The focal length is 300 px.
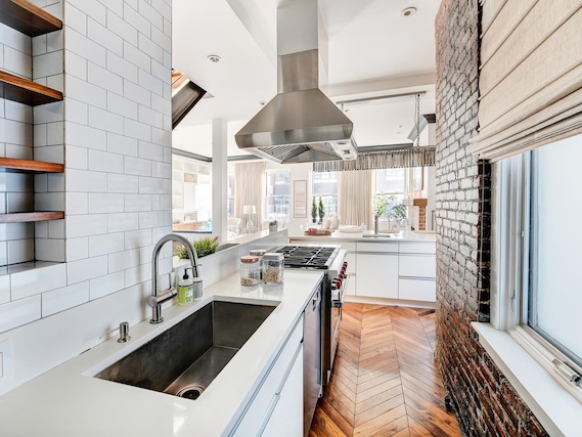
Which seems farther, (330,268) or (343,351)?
(343,351)

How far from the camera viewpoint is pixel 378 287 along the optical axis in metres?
3.98

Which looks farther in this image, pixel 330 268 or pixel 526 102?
pixel 330 268

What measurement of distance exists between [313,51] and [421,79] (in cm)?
179

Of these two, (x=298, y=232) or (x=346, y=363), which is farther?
(x=298, y=232)

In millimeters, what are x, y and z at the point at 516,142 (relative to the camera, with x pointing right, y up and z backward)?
(858, 289, -1195)

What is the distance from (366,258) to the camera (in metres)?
3.99

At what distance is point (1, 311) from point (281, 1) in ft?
8.01

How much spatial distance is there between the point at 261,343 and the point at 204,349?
0.56m

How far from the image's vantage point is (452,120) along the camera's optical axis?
202cm

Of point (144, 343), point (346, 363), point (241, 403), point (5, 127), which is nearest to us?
point (241, 403)

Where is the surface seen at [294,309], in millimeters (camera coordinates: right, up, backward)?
(12, -428, -1430)

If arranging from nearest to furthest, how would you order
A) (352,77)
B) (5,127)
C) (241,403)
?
(241,403)
(5,127)
(352,77)

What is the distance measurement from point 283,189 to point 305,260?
6.47 metres

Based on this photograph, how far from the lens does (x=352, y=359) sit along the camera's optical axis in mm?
2652

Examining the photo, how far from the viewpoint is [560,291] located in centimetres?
120

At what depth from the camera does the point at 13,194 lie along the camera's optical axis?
3.13 ft

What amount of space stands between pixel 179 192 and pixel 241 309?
6470mm

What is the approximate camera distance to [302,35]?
2.28 m

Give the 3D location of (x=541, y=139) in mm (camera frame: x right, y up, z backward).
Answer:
(841, 265, -1055)

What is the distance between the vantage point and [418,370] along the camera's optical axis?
2479 mm

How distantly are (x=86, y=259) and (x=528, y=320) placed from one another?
1.84 metres

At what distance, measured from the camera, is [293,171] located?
839 centimetres
